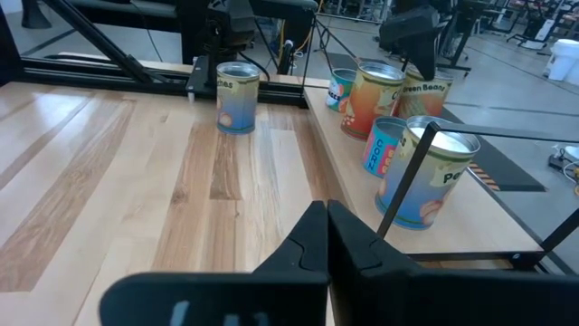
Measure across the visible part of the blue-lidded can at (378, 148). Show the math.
Physical size ≈ 7.9 cm
Edge pixels: (370, 171), (392, 117)
Size in pixels = √((392 − 370)² + (171 − 117)²) = 58 px
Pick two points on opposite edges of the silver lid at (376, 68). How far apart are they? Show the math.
Physical size ≈ 6.7 cm
Edge pixels: (358, 64), (405, 76)
Size in pixels = √((405 − 358)² + (76 − 64)²) = 49 px
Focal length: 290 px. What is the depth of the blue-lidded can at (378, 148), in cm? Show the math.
Depth = focal length × physical size / size in pixels = 290 × 7.9 / 58 = 39.5 cm
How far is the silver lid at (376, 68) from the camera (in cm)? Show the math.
Depth = focal length × physical size / size in pixels = 290 × 6.7 / 49 = 39.7 cm
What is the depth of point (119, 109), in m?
0.50
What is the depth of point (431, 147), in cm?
25.7
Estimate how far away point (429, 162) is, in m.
0.26
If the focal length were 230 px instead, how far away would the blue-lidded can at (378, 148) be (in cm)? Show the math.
Depth = focal length × physical size / size in pixels = 230 × 7.9 / 58 = 31.3 cm
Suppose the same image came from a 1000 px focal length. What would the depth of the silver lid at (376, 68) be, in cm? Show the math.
Depth = focal length × physical size / size in pixels = 1000 × 6.7 / 49 = 136.7 cm
